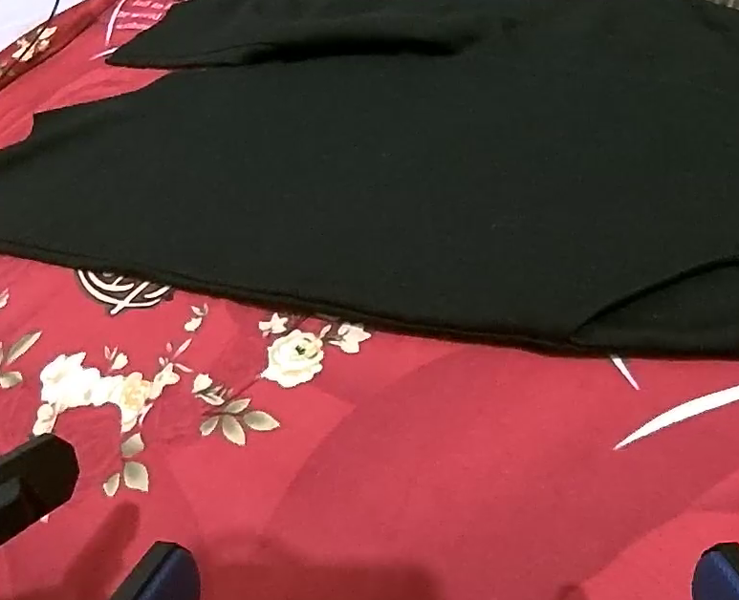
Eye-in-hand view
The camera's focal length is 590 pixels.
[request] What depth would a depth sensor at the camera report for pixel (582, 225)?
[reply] 20.6 cm
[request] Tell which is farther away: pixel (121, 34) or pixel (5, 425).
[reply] Pixel (121, 34)
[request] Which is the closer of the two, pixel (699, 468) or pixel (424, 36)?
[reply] Pixel (699, 468)
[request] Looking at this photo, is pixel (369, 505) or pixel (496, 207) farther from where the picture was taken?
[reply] Pixel (496, 207)
